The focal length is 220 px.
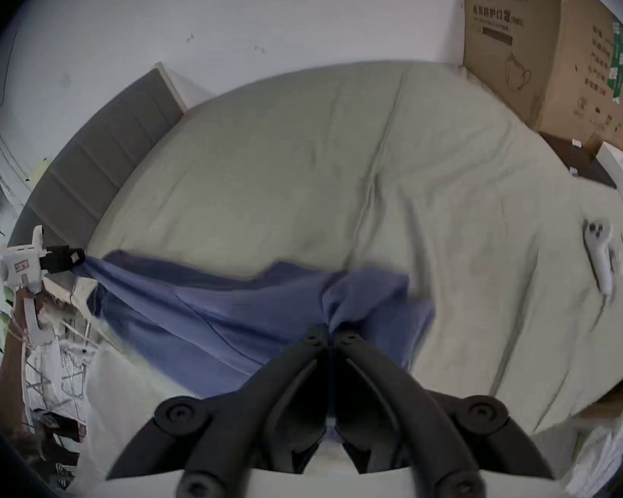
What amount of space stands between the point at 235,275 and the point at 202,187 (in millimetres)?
257

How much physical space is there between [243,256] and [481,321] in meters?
0.312

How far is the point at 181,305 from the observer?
0.890 feet

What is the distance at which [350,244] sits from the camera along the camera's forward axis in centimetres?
26.5

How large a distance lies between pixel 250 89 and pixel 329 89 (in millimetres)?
451

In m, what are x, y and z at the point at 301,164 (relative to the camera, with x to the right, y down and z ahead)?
(-0.019, -0.153, 0.369)

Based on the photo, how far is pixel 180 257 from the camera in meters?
0.338

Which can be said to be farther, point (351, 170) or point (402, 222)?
point (351, 170)

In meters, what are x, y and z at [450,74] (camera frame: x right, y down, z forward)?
(0.483, -0.619, 0.480)

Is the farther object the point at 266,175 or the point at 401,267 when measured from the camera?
the point at 266,175

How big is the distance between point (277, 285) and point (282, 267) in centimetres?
2.8

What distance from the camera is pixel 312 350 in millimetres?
83

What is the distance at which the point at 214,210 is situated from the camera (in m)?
0.371

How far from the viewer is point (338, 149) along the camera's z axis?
365mm

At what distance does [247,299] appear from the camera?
0.857 ft

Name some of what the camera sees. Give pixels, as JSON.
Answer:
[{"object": "white hand controller", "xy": [599, 253]}]

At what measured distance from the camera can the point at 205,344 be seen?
0.794ft

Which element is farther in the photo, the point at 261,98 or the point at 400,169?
the point at 261,98
